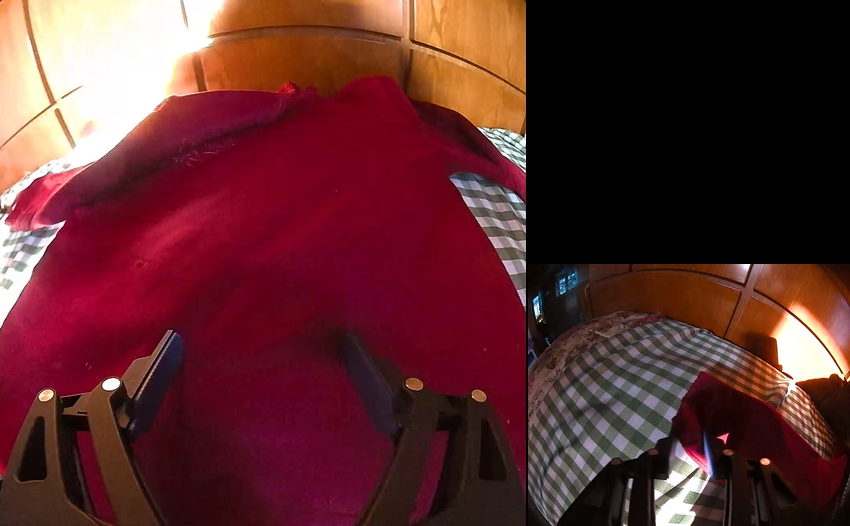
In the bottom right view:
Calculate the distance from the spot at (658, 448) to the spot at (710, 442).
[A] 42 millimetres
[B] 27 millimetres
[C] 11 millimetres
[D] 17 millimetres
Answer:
[A]
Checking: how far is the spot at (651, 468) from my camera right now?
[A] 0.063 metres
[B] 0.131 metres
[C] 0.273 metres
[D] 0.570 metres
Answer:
[A]
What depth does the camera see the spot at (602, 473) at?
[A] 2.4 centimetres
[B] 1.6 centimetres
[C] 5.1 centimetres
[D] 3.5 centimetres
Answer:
[C]
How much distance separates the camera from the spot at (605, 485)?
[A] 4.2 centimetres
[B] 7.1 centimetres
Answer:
[A]
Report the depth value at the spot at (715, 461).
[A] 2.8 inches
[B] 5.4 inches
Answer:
[A]
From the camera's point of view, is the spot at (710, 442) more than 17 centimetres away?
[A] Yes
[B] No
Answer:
[B]
